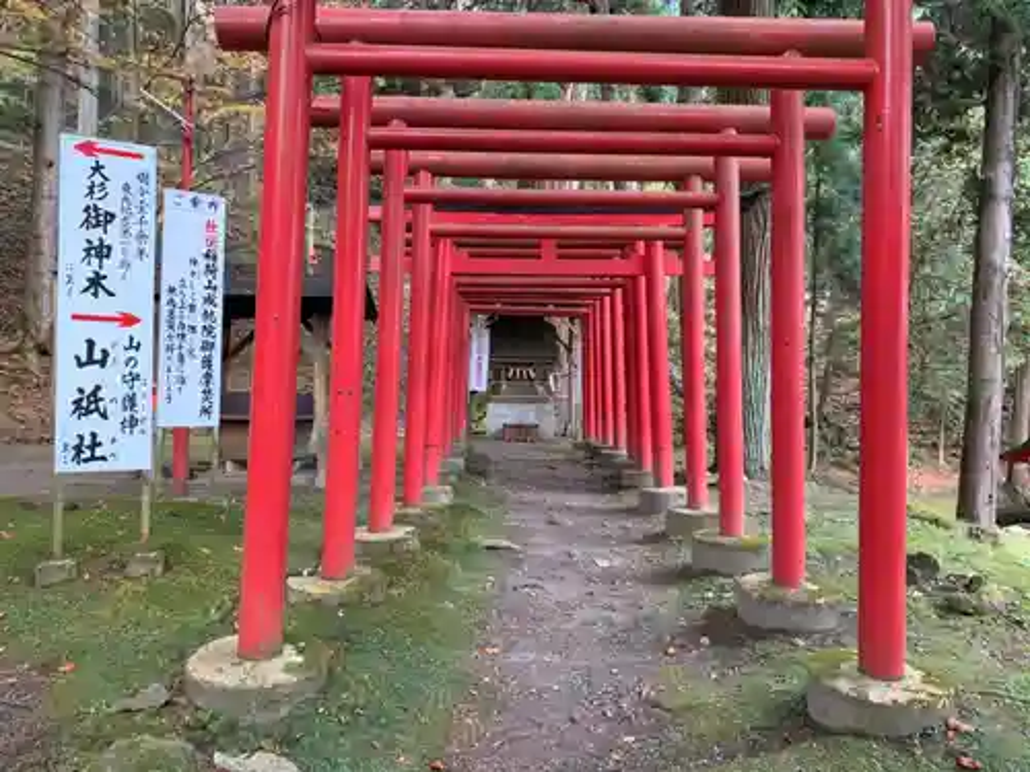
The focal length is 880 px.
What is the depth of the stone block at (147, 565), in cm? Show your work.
Edges: (125, 565), (165, 564)
Physical span ≈ 24.1 cm
Apparent span = √((165 − 125)² + (565 − 564)²) = 40 px
Depth = focal length × physical span / apparent span = 880 × 24.1 / 40 = 530.2 cm
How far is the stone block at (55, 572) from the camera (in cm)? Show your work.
Edges: (34, 577), (77, 565)
Physical span ≈ 26.2 cm
Apparent span = √((77 − 34)² + (577 − 565)²) = 45 px
Depth = focal length × physical span / apparent span = 880 × 26.2 / 45 = 512.4 cm
